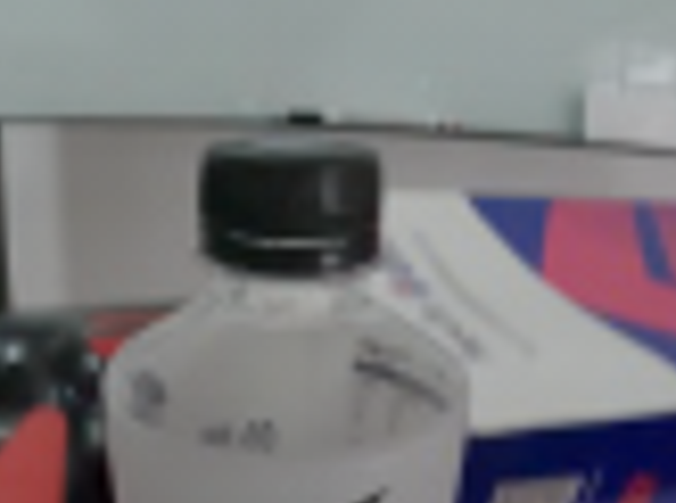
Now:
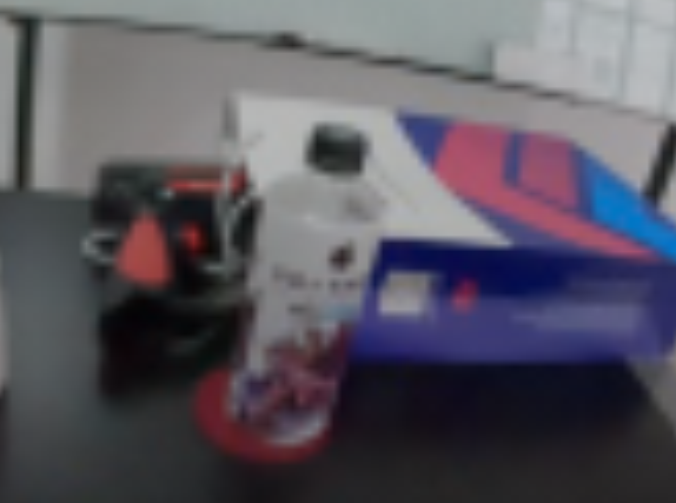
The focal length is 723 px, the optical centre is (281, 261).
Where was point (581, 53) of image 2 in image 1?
out of view
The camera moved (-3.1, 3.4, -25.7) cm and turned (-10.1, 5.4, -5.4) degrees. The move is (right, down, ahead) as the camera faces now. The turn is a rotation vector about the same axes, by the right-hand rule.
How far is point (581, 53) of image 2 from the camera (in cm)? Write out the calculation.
Same point in image 1: out of view, so can't triangulate
Depth by eye ~ 97.1 cm
